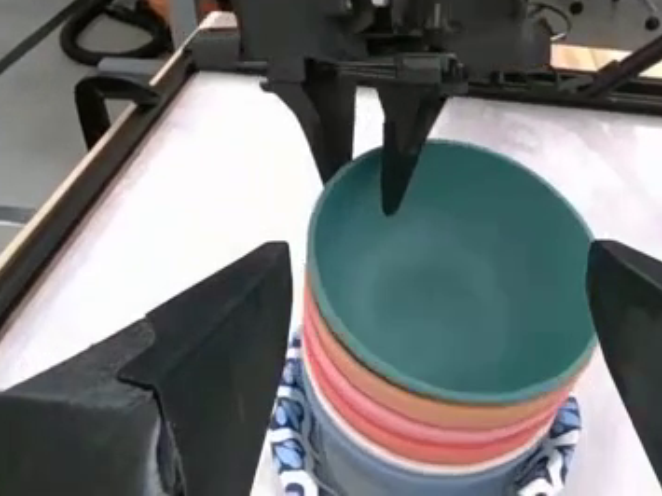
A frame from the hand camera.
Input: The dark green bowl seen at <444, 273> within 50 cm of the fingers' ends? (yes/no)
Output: yes
